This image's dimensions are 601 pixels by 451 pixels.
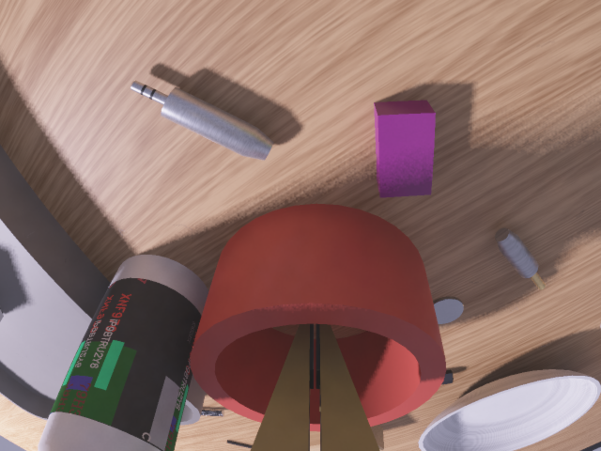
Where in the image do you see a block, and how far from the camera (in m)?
[404, 147], 0.113 m

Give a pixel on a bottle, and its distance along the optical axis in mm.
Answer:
(131, 363), 123 mm

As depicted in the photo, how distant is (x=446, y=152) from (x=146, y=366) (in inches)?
5.14

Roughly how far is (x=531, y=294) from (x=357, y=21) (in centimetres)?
15.2

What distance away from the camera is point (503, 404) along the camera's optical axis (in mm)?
235

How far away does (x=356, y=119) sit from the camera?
0.121 m

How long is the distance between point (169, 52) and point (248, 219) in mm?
69

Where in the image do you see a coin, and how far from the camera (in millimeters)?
[448,309], 172 millimeters

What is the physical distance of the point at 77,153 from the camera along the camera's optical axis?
0.134 meters

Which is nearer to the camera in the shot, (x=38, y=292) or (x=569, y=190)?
(x=569, y=190)

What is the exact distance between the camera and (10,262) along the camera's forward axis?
6.88 inches

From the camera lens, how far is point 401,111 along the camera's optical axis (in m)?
0.109

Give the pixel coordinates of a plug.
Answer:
(209, 121)

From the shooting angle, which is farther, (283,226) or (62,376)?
(62,376)

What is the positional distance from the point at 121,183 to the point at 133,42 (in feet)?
0.187

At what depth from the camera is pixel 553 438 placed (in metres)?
0.305

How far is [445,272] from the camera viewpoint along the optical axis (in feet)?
0.524

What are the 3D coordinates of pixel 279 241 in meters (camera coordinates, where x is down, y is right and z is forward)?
(0.005, -0.007, 0.129)

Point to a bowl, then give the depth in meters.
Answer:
(512, 412), 0.244 meters

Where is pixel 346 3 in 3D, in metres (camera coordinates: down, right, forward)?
(-0.064, 0.013, 0.098)

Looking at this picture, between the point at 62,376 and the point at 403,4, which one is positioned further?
the point at 62,376

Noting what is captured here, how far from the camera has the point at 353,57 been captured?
108 millimetres
